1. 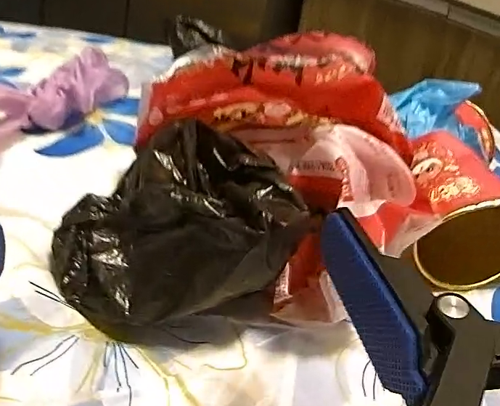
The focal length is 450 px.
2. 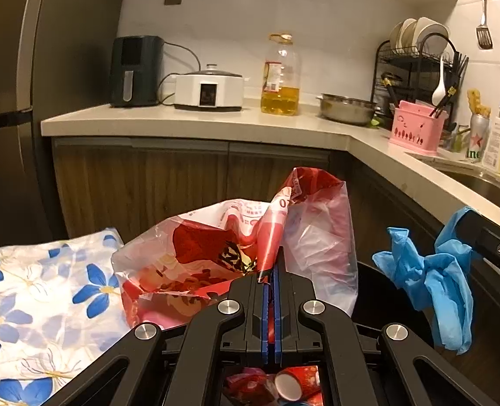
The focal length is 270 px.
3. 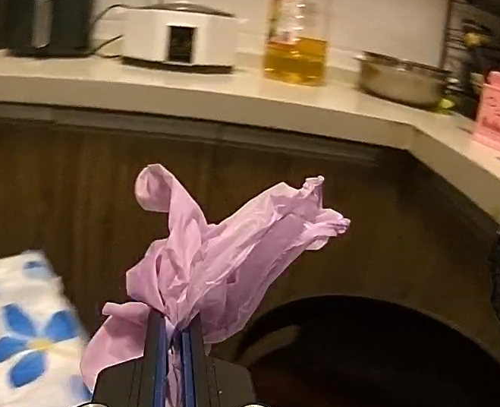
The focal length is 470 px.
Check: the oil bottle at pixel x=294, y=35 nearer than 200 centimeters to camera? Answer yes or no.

yes

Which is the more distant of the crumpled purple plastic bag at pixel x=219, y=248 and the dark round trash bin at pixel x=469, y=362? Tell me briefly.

It's the dark round trash bin.

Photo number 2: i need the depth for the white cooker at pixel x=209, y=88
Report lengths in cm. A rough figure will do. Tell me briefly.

I'd say 86 centimeters.

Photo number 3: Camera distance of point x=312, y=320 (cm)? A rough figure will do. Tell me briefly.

That's 37 centimeters.

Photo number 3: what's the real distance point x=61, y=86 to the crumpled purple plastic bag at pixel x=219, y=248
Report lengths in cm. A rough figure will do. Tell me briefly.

Estimated: 69 centimeters.

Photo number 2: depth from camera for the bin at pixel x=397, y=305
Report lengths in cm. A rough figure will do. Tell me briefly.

It's roughly 25 centimeters from the lens.

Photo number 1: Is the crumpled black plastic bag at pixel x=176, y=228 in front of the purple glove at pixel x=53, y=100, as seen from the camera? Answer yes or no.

yes

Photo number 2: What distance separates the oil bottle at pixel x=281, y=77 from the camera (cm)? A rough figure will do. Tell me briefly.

About 94 centimeters.

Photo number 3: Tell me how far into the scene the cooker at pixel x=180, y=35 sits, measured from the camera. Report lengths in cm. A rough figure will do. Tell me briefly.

About 93 centimeters.

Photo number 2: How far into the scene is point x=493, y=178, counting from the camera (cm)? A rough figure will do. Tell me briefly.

Roughly 55 centimeters.

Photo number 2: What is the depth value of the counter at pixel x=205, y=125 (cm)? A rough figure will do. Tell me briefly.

Its depth is about 68 centimeters.

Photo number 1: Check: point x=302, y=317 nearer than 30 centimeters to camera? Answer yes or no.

yes

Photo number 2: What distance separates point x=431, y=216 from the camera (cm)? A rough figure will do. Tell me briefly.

Approximately 38 centimeters.

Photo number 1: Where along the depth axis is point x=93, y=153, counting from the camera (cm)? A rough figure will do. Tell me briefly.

26 centimeters from the camera.

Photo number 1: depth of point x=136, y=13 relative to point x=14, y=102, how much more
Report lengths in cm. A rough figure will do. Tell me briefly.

Approximately 71 centimeters.

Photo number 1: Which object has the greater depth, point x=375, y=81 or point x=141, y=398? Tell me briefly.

Point x=375, y=81, it's more distant.

